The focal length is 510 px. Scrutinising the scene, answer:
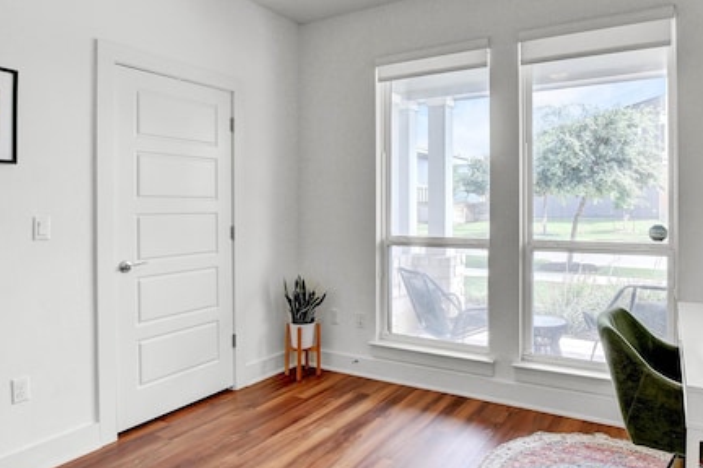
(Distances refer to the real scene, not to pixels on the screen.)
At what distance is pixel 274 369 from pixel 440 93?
94.6 inches

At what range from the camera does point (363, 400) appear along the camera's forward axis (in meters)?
3.37

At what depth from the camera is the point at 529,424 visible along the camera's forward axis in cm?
289

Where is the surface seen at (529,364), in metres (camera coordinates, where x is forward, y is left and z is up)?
(3.15, -1.13, -0.82)

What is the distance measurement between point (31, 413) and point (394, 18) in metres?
3.19

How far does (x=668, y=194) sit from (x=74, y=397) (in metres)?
3.37

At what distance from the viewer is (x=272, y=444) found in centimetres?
281

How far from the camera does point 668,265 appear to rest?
8.92 feet

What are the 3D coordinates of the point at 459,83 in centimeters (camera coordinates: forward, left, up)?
(343, -76, 106)

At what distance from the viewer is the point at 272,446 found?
279cm

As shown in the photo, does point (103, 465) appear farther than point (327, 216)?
No

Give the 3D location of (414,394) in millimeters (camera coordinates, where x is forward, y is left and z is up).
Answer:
(3465, -438, -1076)

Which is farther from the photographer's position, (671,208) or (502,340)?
(502,340)

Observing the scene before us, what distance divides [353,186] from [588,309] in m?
1.87

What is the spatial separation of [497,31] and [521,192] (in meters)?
1.07

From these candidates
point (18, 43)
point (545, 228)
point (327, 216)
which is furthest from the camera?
point (327, 216)

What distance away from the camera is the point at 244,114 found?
12.1 feet

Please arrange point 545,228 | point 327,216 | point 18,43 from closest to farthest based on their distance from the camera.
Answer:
point 18,43 → point 545,228 → point 327,216

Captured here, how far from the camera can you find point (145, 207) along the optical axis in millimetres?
3105

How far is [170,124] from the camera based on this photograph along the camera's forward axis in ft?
10.5

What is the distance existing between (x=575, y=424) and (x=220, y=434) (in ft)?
6.57

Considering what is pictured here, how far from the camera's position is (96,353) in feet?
9.49
